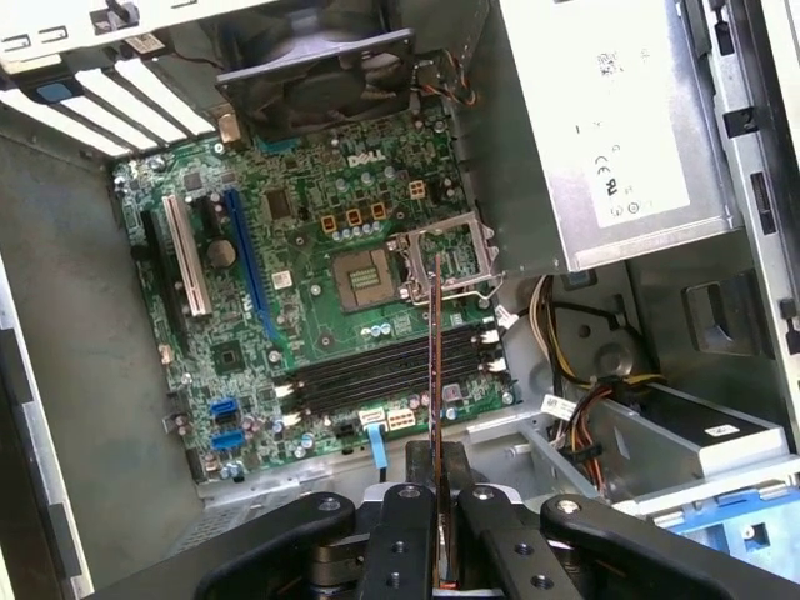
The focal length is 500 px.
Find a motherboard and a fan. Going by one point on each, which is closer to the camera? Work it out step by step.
Motherboard: pixel (284, 255), depth ≈ 35.7 cm
Fan: pixel (320, 65), depth ≈ 23.0 cm
Depths: 23.0 < 35.7
Closer: fan
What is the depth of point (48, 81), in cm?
22.4
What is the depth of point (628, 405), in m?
0.30
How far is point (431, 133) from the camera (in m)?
0.36
